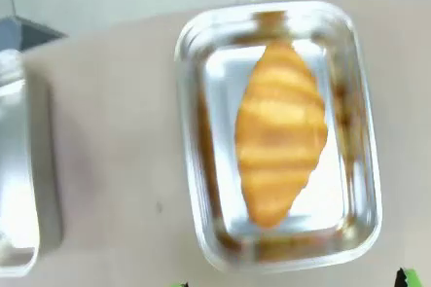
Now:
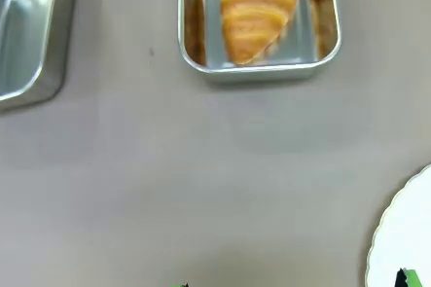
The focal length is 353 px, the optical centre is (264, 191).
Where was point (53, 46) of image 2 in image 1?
[43, 208]
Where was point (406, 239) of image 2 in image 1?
out of view
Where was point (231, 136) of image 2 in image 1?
out of view
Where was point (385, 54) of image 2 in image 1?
[418, 195]
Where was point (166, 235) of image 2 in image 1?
out of view
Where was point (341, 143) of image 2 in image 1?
out of view
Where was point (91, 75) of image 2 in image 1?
[93, 229]
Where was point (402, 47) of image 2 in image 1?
out of view
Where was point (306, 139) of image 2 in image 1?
out of view
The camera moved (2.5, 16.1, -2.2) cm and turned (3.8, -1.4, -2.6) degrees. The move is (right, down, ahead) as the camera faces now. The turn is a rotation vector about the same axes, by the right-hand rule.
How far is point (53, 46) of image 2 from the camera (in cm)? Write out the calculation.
Same point in image 1: (43, 208)
Lens distortion: too large to triangulate
Depth ~ 27.5 cm
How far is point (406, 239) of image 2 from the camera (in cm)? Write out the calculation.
Same point in image 1: out of view, so can't triangulate
Depth ~ 29.9 cm
